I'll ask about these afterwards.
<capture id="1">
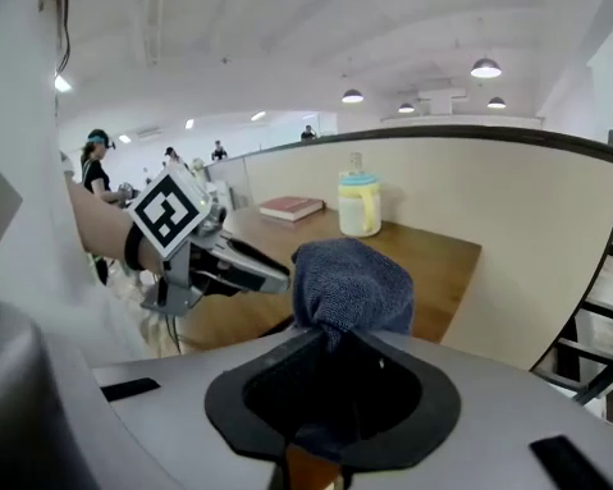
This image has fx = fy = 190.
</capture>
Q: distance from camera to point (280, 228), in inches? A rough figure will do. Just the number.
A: 26
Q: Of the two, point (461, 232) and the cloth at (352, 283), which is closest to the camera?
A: cloth at (352, 283)
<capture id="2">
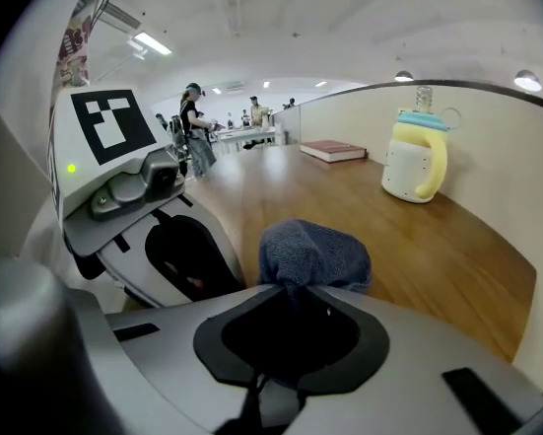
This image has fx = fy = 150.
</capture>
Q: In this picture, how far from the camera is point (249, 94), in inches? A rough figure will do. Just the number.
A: 150
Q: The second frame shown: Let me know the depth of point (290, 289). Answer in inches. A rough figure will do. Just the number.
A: 4
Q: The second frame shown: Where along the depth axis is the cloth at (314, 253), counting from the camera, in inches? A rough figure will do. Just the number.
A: 4
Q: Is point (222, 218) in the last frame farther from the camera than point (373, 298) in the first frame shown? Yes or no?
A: Yes
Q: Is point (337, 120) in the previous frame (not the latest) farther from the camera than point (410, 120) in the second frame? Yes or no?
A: Yes
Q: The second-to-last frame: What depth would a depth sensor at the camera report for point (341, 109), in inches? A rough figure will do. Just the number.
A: 180
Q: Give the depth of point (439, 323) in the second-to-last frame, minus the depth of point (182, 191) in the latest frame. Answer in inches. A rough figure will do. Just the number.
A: 4
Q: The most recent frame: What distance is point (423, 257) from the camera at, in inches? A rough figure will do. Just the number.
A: 5
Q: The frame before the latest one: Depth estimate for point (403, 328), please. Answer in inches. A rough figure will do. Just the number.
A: 4
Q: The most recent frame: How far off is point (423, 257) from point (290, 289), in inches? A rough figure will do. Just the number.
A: 7
